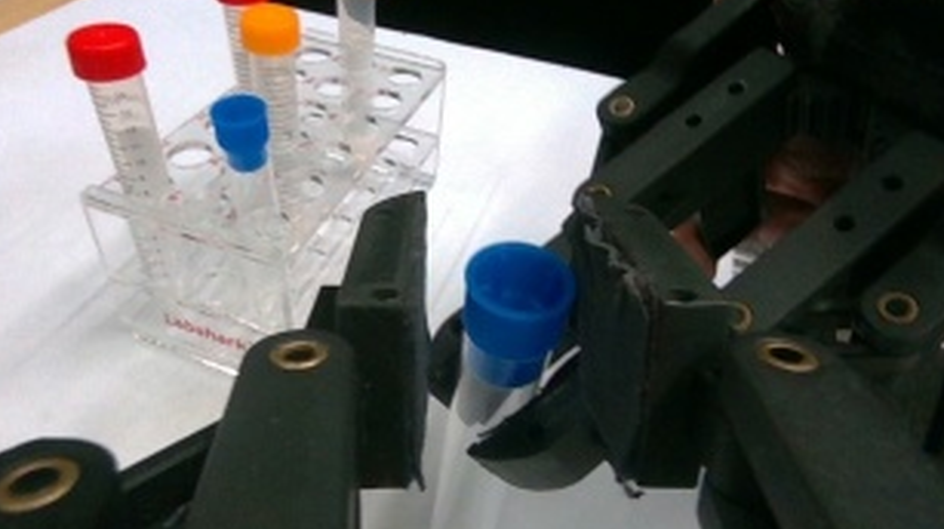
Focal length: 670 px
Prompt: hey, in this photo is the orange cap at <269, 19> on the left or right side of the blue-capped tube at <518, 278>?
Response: Left

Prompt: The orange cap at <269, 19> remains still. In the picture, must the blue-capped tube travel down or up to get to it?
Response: Up

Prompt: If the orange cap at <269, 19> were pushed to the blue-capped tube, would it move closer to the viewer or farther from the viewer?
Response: Closer

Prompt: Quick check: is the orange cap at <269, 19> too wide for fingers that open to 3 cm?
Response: No

